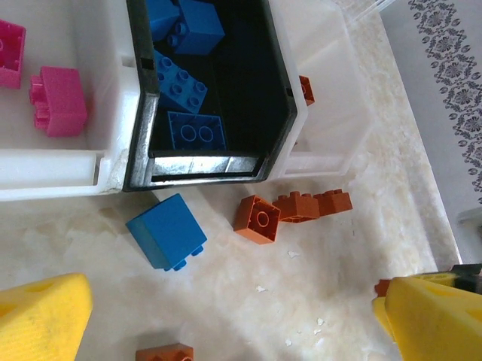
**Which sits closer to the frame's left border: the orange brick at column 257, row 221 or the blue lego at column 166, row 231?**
the blue lego

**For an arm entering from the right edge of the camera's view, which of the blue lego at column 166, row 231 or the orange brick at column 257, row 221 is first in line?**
the orange brick

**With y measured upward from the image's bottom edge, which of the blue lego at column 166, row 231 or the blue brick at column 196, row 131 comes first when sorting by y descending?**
the blue brick

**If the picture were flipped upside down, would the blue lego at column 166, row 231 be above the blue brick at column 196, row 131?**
yes

